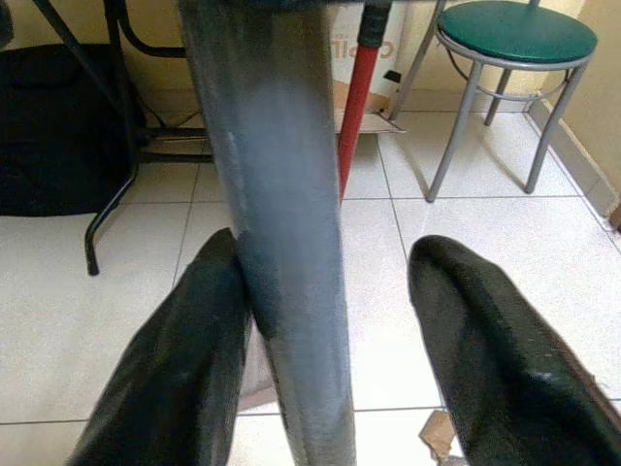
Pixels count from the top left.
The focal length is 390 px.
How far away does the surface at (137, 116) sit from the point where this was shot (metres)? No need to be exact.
1.15
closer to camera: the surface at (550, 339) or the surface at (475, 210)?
surface at (550, 339)
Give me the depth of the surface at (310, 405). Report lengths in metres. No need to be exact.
0.10
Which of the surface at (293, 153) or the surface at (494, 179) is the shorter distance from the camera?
surface at (293, 153)
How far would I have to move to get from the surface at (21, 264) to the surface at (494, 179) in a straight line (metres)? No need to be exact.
1.26
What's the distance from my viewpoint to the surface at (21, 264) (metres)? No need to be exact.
0.93
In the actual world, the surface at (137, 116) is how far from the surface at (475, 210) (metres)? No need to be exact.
1.00
